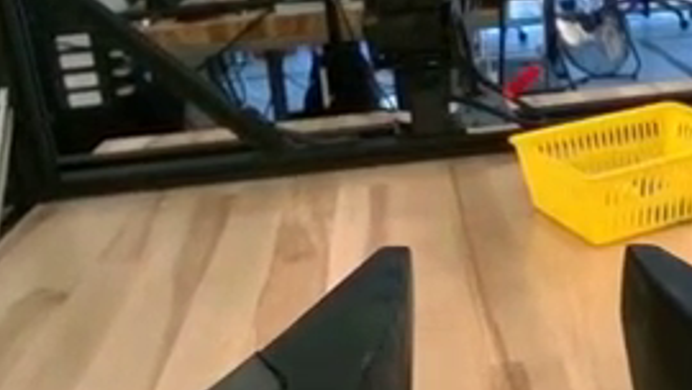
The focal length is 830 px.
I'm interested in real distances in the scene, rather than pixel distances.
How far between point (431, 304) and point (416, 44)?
281mm

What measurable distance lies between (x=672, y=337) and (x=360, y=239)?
1.732 feet

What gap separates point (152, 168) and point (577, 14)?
3146 millimetres

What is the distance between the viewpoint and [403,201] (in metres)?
0.67

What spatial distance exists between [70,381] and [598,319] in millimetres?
296

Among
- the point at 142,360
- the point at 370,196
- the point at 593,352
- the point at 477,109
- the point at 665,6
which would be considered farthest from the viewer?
the point at 665,6

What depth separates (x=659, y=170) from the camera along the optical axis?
1.742 feet

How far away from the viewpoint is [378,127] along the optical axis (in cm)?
80.5

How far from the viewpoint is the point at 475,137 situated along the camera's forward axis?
0.75m

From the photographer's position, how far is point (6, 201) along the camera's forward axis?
764 mm

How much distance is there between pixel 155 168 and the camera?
79.0cm

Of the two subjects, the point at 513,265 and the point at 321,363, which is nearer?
the point at 321,363

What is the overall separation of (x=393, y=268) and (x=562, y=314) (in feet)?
1.31

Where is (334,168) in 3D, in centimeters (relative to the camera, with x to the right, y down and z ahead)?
(-0.8, -2.5, 76.8)

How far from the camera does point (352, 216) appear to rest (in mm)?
658

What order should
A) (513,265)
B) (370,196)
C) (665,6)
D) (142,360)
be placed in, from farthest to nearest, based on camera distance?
(665,6) > (370,196) > (513,265) > (142,360)

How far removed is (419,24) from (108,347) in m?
0.36

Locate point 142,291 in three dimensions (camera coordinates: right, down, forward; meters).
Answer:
(-0.134, 0.063, 0.587)

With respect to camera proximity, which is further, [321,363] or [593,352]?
[593,352]

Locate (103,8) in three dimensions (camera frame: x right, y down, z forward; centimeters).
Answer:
(-21.0, -16.4, 76.1)

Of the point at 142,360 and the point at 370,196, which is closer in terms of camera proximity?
the point at 142,360

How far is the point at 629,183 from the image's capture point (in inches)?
20.85

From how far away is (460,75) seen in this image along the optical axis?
76.1cm
